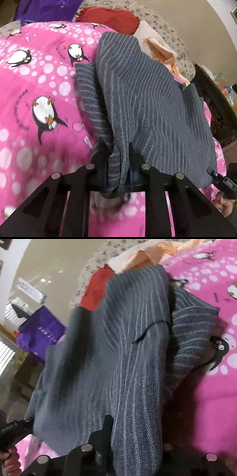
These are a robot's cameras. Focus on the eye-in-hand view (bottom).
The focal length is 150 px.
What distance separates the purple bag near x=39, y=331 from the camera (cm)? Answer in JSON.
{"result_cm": 76.2}

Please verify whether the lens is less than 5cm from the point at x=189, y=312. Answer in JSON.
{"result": false}

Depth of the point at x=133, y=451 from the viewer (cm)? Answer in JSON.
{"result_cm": 6.7}

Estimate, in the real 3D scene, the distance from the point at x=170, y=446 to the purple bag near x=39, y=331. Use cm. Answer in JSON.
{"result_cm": 87.9}

